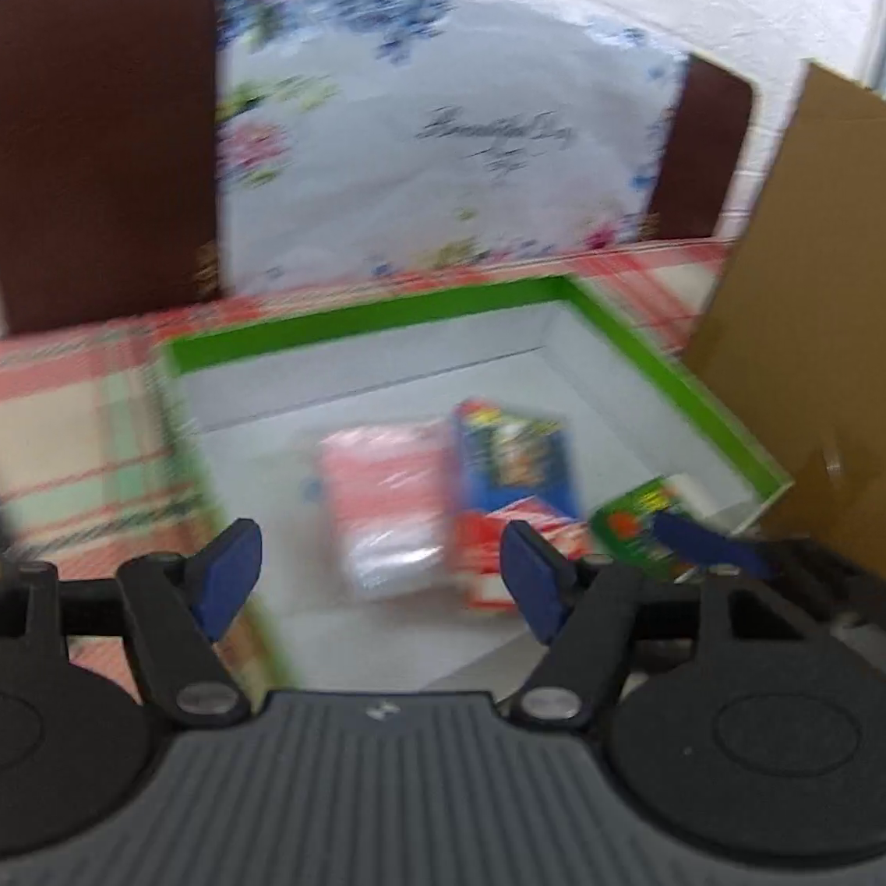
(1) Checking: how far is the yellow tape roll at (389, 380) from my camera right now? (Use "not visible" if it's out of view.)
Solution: not visible
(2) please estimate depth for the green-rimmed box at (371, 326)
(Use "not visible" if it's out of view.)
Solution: The distance from the camera to the green-rimmed box at (371, 326) comes out to 32.3 centimetres.
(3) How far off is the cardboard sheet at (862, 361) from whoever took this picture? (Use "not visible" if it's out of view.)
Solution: The cardboard sheet at (862, 361) has a depth from the camera of 23.8 centimetres.
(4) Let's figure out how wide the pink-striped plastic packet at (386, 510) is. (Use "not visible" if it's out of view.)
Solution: Edge to edge, the pink-striped plastic packet at (386, 510) spans 5.5 centimetres.
